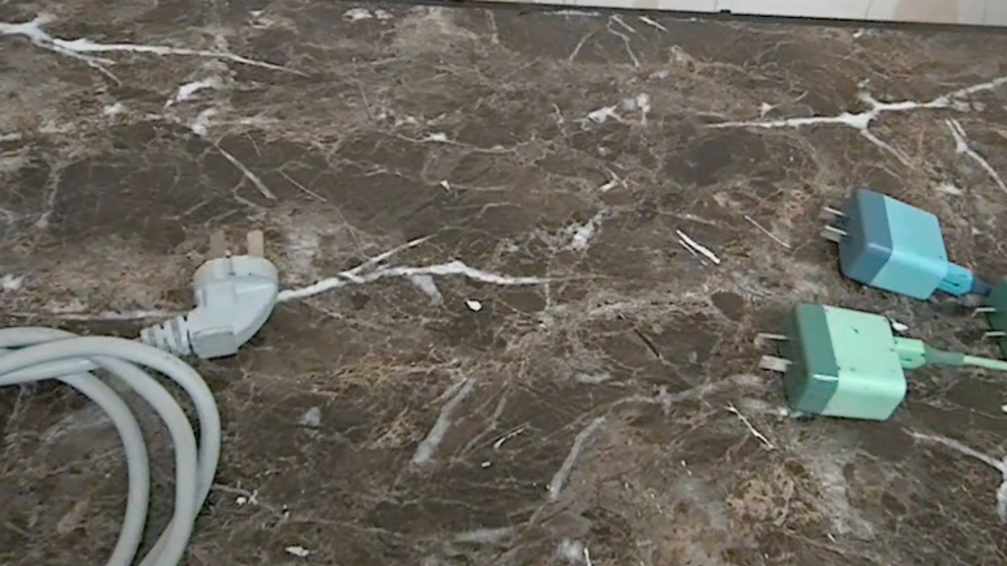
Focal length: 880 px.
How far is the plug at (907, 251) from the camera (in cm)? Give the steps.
Actual span: about 7.4 cm
Edge pixels: (829, 223), (973, 275)
Apparent span = sqrt((973 - 829)^2 + (275 - 223)^2) = 153 px
Distance = focal length * actual span / apparent span = 880 * 7.4 / 153 = 42.6 cm
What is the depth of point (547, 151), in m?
0.470
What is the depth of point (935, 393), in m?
0.406
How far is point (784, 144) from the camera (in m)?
0.510
